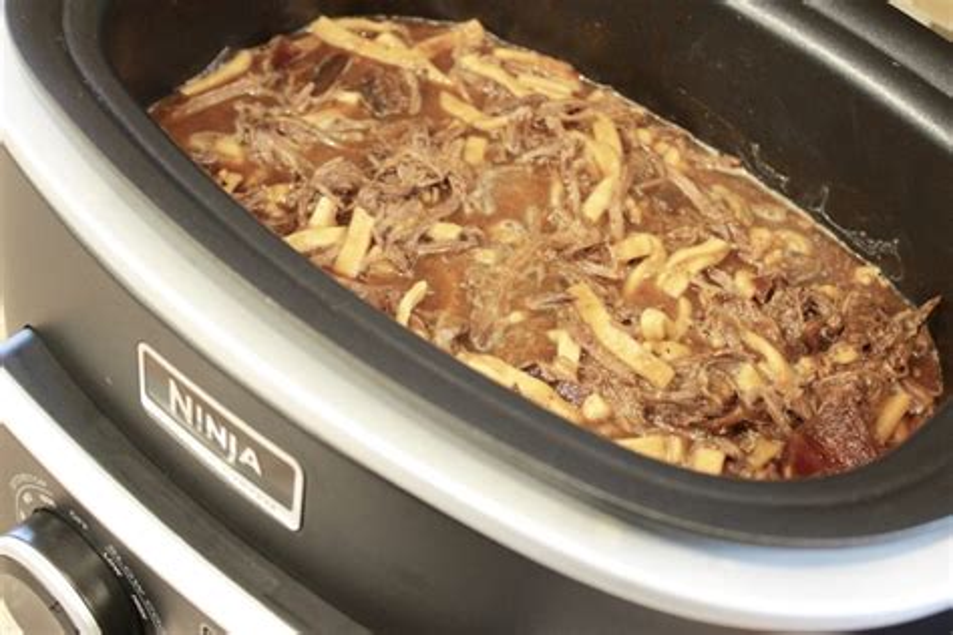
<question>So how far away from us is the cooked food at pixel (567,242) in this picture? Answer in metres. Leave out the unit.</question>
<answer>0.800</answer>
<question>Guess the length of the stainless steel trim at pixel (212,457). Answer in metres. Leave out the unit.</question>
<answer>0.068</answer>
